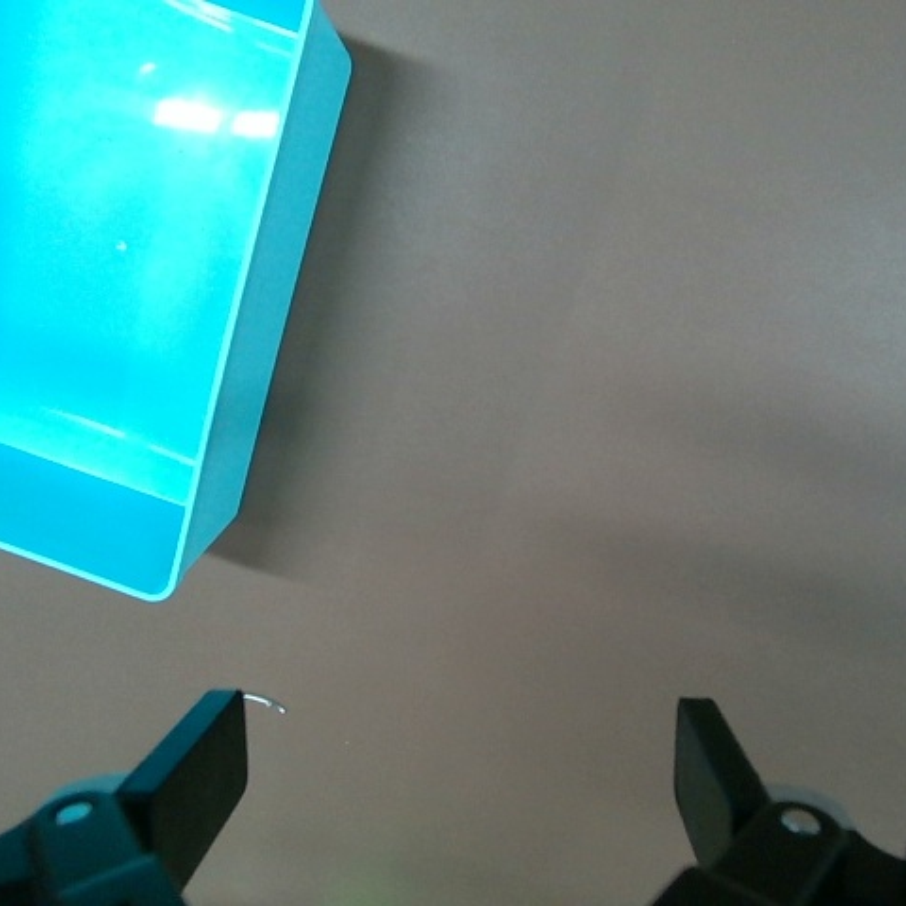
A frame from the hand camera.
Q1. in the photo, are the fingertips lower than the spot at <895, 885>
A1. no

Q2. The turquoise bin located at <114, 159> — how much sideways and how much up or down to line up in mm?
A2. 228 millimetres to the left, 219 millimetres up

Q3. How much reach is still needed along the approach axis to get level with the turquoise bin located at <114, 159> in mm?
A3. about 293 millimetres

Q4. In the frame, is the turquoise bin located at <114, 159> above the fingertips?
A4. yes

